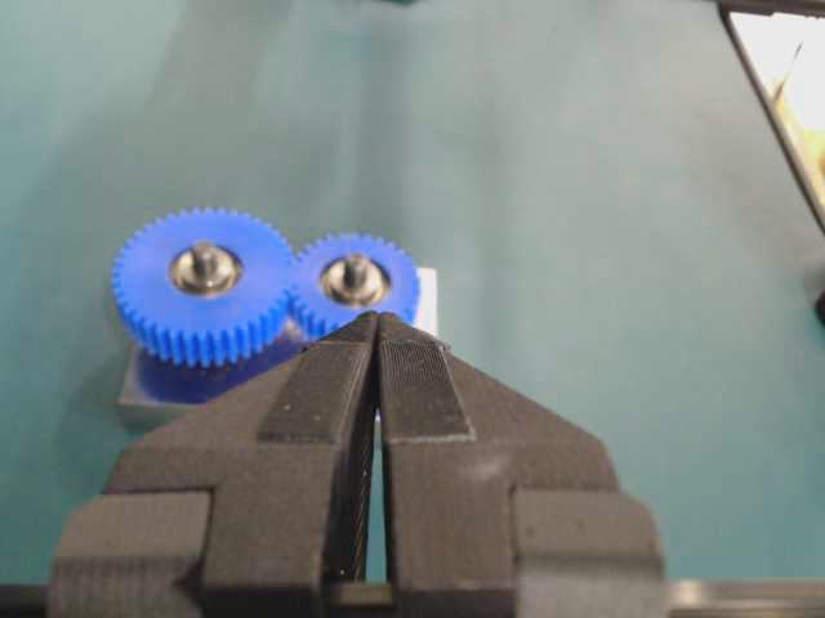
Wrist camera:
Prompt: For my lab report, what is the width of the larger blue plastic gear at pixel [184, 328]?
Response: 7.5cm

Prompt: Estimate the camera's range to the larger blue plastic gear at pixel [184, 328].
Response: 34.7cm

